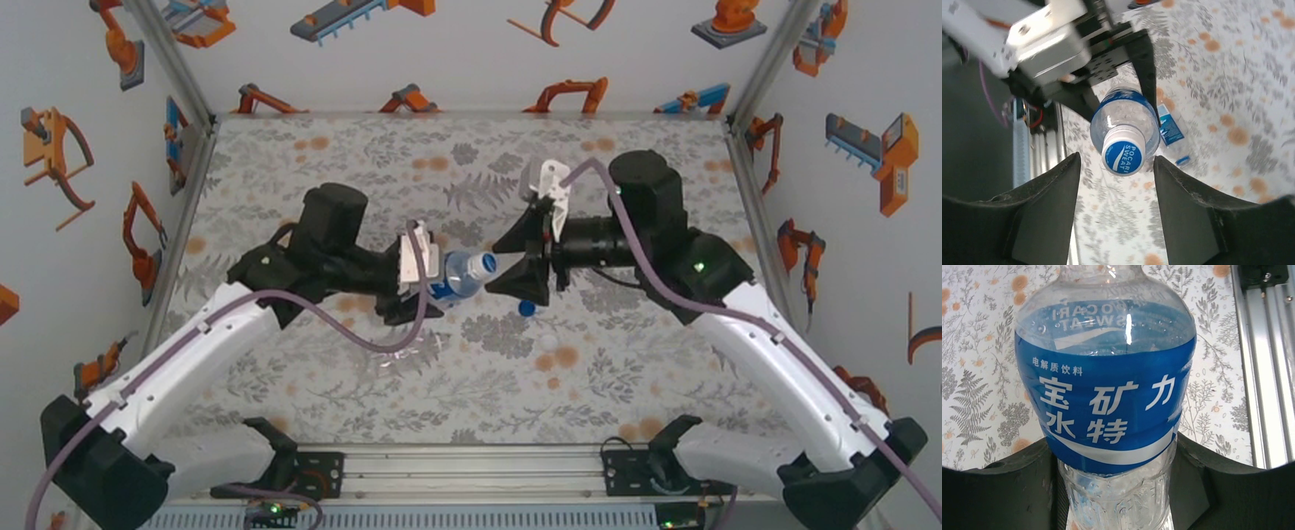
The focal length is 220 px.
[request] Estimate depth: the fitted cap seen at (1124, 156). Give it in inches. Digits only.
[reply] 5.7
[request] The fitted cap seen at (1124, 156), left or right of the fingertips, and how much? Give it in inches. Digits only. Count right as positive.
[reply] +0.2
